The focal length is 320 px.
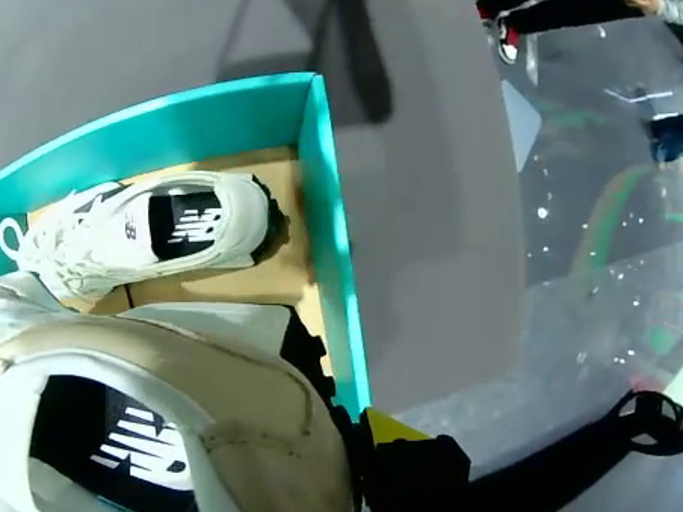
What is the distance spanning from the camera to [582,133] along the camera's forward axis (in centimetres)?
137.3

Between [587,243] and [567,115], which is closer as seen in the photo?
[567,115]

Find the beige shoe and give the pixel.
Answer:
(227, 447)

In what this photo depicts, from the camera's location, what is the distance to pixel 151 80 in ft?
0.915

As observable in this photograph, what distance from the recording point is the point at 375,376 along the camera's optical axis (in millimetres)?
368

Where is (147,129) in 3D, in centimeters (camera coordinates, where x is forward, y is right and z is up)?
(19.1, -14.2, 9.8)

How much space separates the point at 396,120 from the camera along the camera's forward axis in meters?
0.341

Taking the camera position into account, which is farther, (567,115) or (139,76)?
(567,115)

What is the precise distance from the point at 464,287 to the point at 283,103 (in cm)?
30.0

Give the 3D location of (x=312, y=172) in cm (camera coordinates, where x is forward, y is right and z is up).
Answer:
(24.8, -2.3, 6.6)

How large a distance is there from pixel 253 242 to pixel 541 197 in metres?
1.561

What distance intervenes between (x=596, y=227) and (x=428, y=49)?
1787mm

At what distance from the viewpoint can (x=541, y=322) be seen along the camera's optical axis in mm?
1423

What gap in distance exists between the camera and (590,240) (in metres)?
1.453

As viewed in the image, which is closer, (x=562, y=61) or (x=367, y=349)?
(x=367, y=349)

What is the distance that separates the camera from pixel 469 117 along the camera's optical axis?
359 millimetres

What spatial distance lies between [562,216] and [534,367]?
2.744ft

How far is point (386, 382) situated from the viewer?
37.2cm
